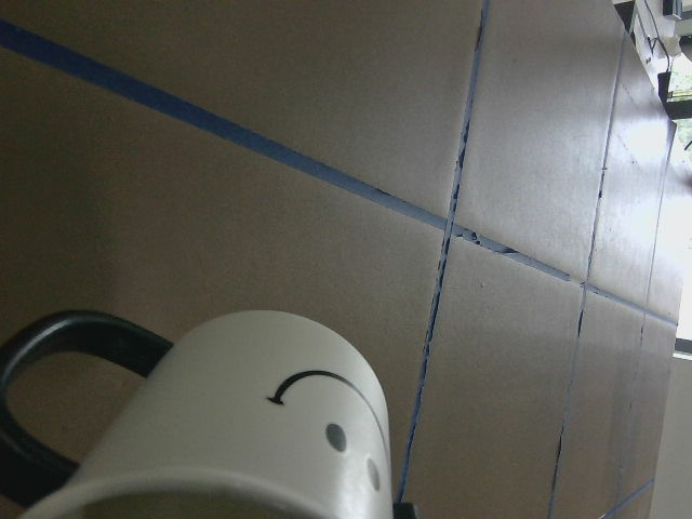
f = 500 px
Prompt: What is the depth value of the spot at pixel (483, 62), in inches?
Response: roughly 17.6 in

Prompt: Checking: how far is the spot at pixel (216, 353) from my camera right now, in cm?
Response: roughly 12.8 cm

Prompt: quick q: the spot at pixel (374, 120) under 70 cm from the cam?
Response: yes

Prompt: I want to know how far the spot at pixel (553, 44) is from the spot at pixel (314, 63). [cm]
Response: roughly 37.2 cm

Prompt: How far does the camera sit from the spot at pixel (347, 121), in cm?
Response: roughly 32.8 cm

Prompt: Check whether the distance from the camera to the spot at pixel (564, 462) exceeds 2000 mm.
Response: no

